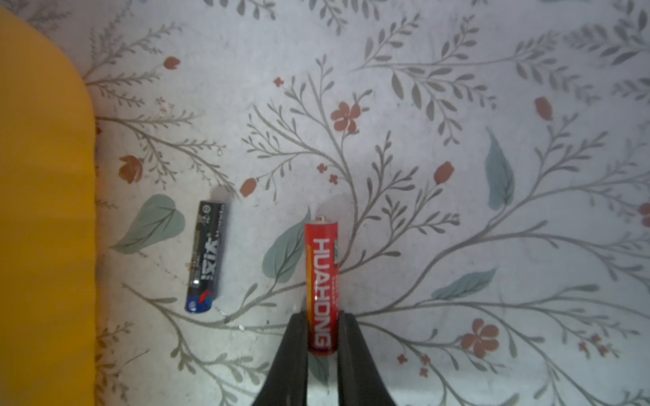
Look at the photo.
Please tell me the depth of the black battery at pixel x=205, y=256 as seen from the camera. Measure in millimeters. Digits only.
91
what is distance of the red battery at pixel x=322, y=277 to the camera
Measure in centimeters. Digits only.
8.6
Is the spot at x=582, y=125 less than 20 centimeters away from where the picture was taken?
Yep
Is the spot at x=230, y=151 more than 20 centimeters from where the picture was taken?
Nope
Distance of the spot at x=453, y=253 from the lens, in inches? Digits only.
3.9
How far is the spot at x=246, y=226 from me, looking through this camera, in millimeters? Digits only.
99
